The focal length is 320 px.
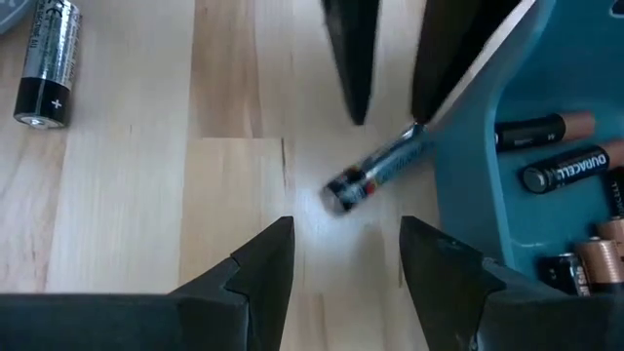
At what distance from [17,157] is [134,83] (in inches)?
1.95

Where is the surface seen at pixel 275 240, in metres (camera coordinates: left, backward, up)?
(0.011, -0.083, -0.016)

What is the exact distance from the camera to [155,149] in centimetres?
12.4

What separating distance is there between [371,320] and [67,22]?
0.17 metres

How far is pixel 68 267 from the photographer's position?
0.364 feet

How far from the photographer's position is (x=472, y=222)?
0.10 metres

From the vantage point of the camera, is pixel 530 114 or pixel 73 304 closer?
pixel 73 304

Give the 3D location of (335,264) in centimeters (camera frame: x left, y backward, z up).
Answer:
(-0.8, -12.5, -3.4)

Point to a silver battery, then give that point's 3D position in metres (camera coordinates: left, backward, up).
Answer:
[375,175], at (-0.024, -0.125, 0.001)

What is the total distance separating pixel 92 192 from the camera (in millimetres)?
118

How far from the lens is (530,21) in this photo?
0.08 meters

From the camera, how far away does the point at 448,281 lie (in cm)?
7.3

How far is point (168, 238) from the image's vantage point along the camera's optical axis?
118 millimetres

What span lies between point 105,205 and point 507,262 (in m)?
0.13

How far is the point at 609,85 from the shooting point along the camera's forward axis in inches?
5.59

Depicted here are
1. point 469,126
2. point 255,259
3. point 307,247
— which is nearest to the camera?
point 255,259

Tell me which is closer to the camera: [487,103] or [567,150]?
[487,103]

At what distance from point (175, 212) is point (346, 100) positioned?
0.08m
